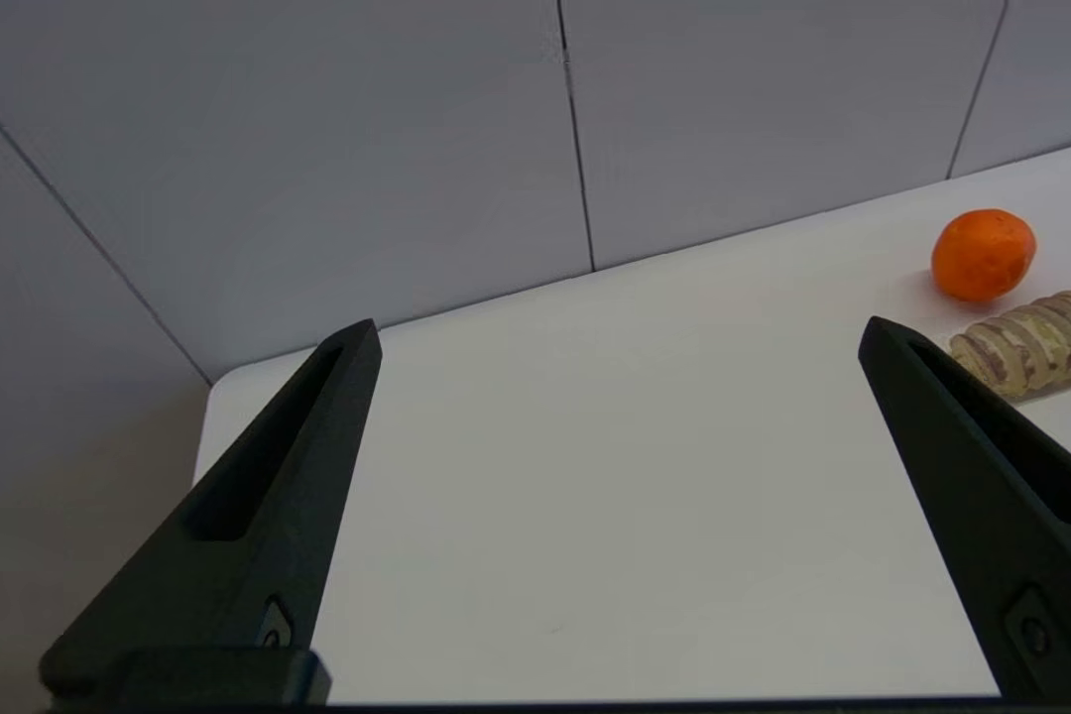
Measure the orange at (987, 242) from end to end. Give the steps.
Physical size: about 7.9 cm
Endpoints: (962, 299), (1003, 210)
Size in the image = sqrt((1003 - 962)^2 + (299 - 210)^2) = 98 px
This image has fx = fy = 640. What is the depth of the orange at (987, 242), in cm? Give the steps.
Depth = focal length * physical size / size in the image = 640 * 7.9 / 98 = 51.6 cm
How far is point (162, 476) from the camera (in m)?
0.705
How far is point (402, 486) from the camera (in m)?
0.511
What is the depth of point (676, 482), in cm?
48.2
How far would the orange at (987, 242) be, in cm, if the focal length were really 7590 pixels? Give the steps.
Depth = focal length * physical size / size in the image = 7590 * 7.9 / 98 = 611.8 cm
